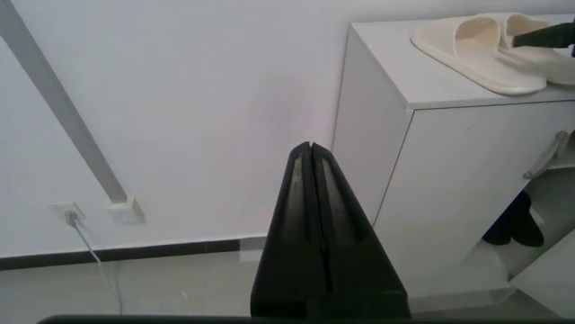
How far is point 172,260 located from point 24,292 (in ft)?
1.56

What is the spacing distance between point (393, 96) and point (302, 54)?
11.01 inches

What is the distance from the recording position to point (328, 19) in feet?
1.87

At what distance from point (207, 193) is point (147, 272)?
0.41m

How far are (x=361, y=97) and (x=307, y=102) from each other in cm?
18.4

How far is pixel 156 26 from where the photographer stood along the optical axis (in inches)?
21.38

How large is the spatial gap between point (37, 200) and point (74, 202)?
9.0 centimetres

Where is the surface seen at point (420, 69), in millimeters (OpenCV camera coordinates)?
(194, -137, 411)

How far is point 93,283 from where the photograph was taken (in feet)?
3.22

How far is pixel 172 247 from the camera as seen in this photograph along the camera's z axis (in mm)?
1009

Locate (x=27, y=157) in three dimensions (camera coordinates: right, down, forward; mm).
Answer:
(-628, -22, 702)

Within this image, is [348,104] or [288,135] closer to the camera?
[348,104]

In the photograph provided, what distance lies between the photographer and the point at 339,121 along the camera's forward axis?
697 mm

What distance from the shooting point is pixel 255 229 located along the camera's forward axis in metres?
1.01

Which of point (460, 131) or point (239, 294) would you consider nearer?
point (460, 131)

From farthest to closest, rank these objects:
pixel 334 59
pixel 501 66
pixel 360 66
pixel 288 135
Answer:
pixel 288 135 > pixel 334 59 > pixel 360 66 > pixel 501 66

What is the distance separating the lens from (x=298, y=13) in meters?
0.56

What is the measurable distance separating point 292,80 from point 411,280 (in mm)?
602

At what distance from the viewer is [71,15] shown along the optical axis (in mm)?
516

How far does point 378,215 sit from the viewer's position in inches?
20.13

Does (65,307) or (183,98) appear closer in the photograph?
(183,98)

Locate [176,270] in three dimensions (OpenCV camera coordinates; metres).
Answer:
(-0.380, 0.367, 1.018)

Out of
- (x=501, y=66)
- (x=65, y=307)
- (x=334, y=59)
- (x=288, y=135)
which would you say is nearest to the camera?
(x=501, y=66)
